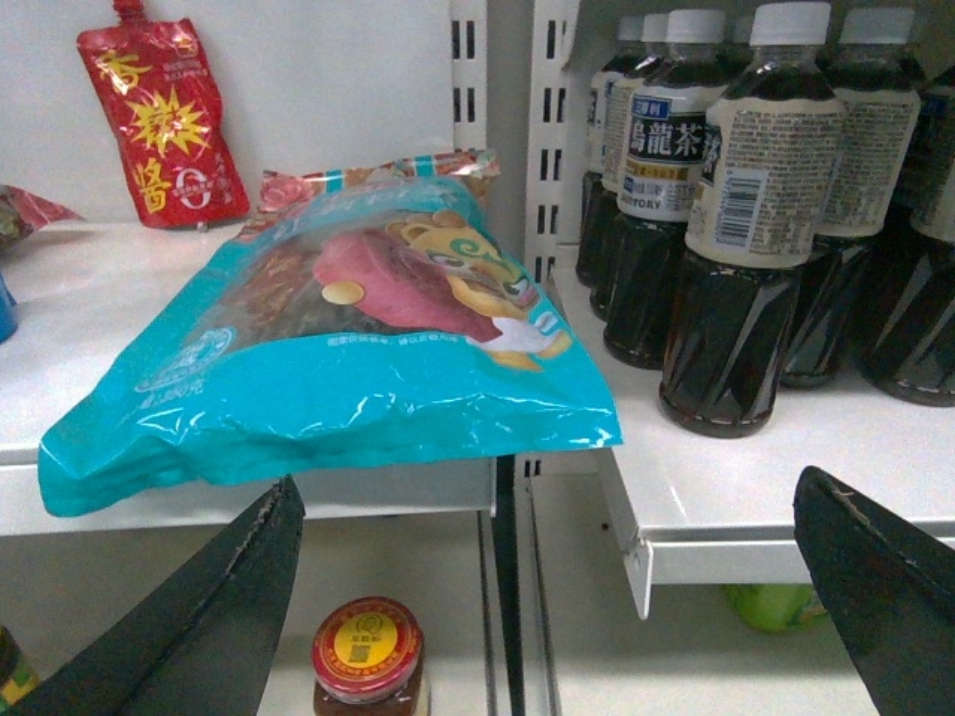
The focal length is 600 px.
Input: Right or left: which way to slide the gripper toward the teal snack bag at [345, 360]?
Output: left
Input: If the end effector travels 26 cm straight along where it's pointed, does it stop short of the teal snack bag at [345, 360]? True or false?
Output: False.
